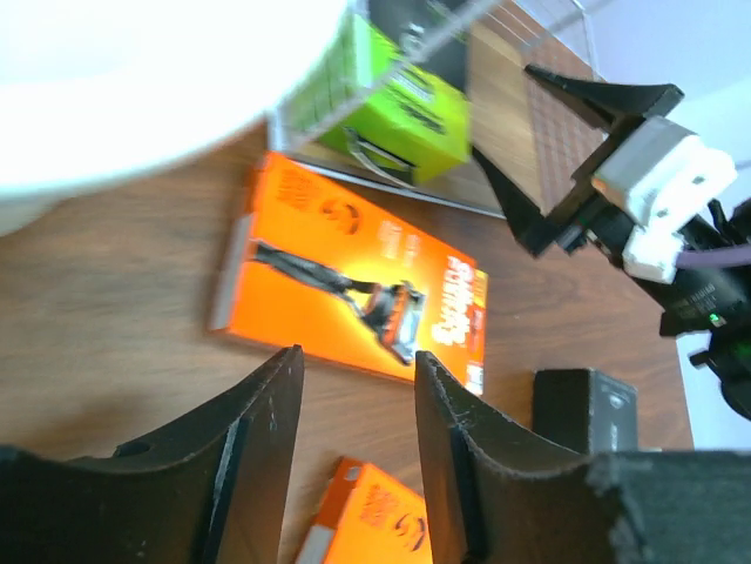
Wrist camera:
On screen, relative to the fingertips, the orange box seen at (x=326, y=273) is higher.
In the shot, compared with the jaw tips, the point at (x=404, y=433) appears lower.
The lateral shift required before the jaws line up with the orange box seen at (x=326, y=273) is 0.022 m left.
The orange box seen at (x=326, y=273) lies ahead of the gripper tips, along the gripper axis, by 0.092 m.
